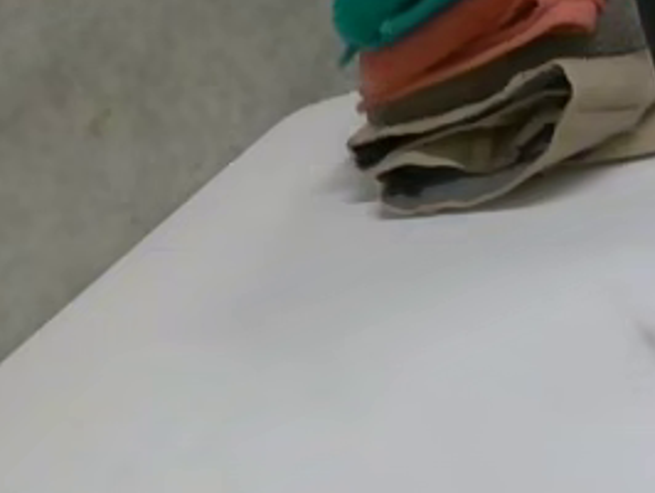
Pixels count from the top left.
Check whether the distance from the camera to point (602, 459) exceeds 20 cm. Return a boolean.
True

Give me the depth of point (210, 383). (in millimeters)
552 mm

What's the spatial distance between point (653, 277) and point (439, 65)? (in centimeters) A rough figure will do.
21 cm

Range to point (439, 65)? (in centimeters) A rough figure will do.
61 cm

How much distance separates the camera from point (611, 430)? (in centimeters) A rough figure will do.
38 cm

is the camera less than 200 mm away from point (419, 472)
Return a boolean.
False

